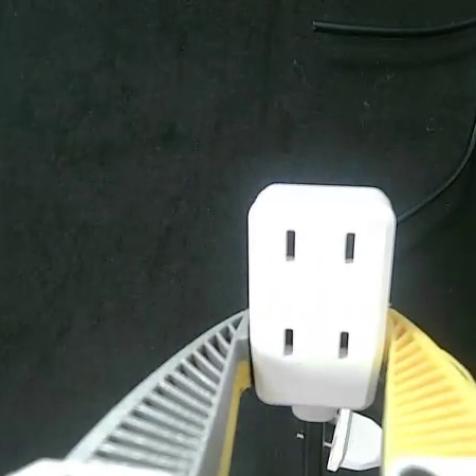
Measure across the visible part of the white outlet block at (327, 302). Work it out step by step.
Actual size ≈ 3.2 cm
Opposite edges: (249, 300), (388, 305)
Apparent size = √((388 − 249)² + (305 − 300)²) = 139 px
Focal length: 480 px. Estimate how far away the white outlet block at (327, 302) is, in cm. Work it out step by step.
Depth = focal length × actual size ÷ apparent size = 480 × 3.2 ÷ 139 = 11.1 cm
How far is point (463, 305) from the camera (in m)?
0.199
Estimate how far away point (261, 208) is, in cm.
10.4
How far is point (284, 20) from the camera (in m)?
0.255
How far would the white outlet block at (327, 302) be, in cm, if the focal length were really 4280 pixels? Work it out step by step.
Depth = focal length × actual size ÷ apparent size = 4280 × 3.2 ÷ 139 = 98.5 cm
